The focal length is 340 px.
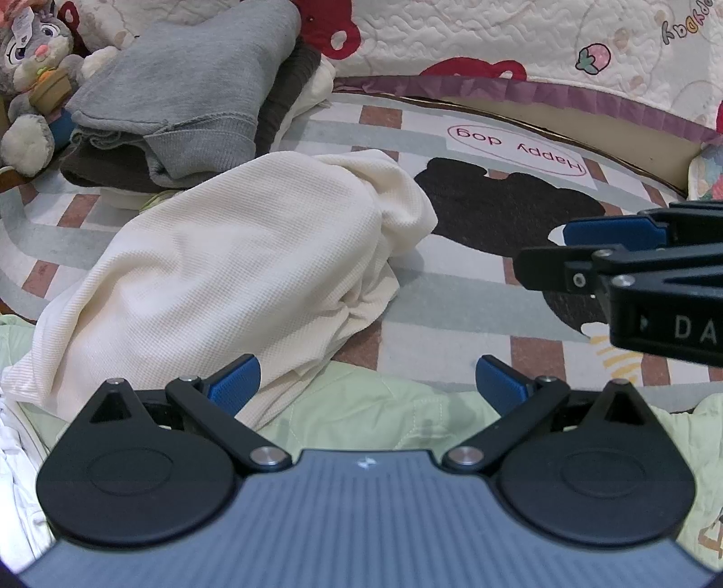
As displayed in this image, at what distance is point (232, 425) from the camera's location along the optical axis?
7.3 cm

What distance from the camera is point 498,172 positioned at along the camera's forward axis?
41.3 centimetres

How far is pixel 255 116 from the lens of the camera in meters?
0.280

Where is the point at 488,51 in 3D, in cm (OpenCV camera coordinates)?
(22.0, -42.7, 46.9)

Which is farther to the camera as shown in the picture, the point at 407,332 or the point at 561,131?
the point at 561,131

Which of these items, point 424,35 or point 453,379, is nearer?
point 453,379

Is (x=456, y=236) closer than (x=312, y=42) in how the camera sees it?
Yes

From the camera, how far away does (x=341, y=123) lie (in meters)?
0.432

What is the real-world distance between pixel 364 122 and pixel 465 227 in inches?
8.47

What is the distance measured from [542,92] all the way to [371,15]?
36.9cm

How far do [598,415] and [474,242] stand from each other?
29.5 cm

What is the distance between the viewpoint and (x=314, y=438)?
238 mm

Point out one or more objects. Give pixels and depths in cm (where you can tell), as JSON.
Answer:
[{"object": "pale green garment", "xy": [374, 407], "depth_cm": 25.3}, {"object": "crumpled cream knit garment", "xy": [248, 271]}]

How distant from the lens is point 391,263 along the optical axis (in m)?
0.330

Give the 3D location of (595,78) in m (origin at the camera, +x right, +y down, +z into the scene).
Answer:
(0.482, -0.442, 0.480)

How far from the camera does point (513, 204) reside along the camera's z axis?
38.3 centimetres

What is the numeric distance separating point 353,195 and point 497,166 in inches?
11.28

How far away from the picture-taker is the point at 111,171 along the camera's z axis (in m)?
0.294
